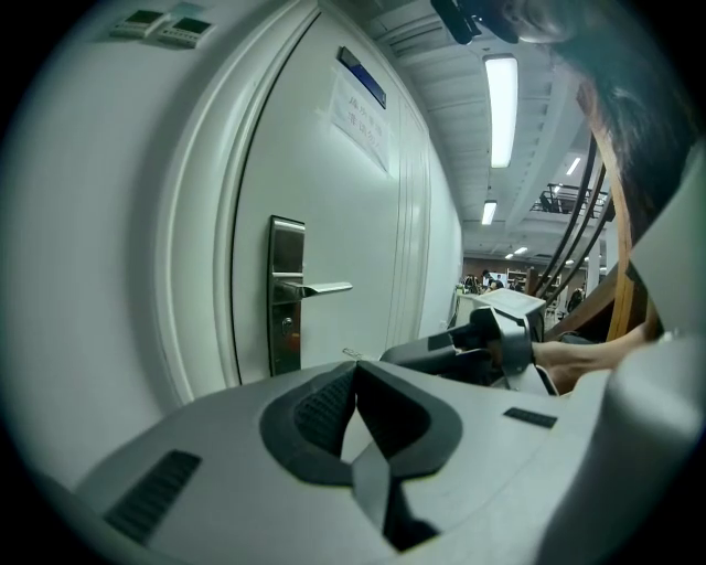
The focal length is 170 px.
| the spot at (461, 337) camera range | 0.146 m |
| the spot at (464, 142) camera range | 1.322 m |
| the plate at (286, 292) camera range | 0.290 m |
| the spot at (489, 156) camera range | 1.386 m |
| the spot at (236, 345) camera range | 0.235 m |
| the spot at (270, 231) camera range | 0.261 m |
